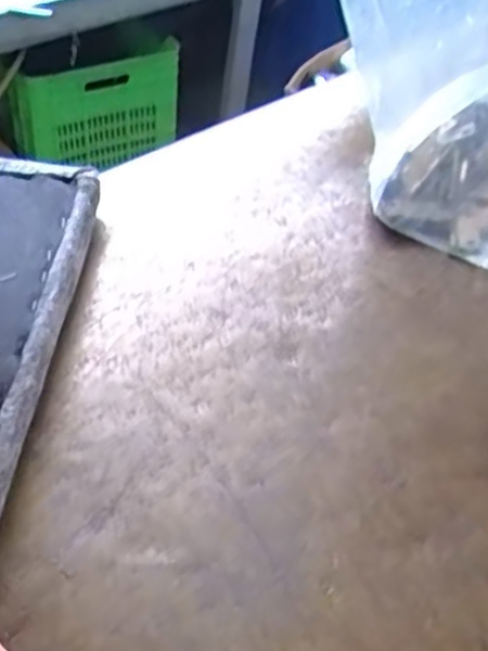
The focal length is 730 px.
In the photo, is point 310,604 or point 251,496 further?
point 251,496

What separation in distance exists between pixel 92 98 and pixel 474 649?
1604 millimetres

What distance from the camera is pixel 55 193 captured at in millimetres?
481

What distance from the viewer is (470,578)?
1.144 feet

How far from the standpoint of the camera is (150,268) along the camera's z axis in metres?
0.485

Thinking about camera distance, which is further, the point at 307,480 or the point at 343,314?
the point at 343,314

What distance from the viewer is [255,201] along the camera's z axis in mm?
558

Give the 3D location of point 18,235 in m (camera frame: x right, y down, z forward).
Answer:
(-0.141, -0.056, 0.449)

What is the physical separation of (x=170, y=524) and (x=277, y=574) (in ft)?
0.191

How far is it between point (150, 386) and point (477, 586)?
0.199 metres

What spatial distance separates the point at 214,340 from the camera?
44.7 cm

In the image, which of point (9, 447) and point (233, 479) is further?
point (233, 479)

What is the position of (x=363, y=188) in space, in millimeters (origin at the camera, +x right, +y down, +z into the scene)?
(91, -104, 579)

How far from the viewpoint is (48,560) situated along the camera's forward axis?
335mm

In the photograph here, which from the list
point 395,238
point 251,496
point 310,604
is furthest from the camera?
point 395,238

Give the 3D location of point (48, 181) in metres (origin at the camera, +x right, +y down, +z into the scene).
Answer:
(-0.133, -0.096, 0.489)

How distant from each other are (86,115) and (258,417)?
147.0 cm

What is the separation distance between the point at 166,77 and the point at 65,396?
1515 millimetres

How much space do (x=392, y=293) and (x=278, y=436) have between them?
14.9cm

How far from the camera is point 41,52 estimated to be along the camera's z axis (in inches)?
61.27

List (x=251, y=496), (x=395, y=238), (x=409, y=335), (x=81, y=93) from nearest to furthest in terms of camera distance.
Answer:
(x=251, y=496)
(x=409, y=335)
(x=395, y=238)
(x=81, y=93)

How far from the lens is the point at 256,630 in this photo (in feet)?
1.047

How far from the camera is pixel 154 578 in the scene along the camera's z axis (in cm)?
33.4
